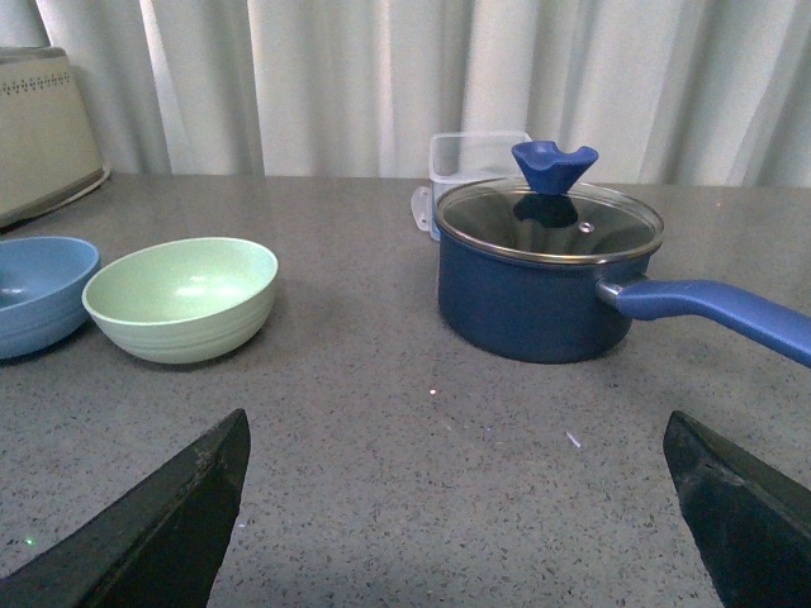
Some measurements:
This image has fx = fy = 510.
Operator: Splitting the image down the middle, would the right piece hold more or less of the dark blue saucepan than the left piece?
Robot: more
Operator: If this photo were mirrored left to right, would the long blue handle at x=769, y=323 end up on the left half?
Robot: yes
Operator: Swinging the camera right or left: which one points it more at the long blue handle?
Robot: right
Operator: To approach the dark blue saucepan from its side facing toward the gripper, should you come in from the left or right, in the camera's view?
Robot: left
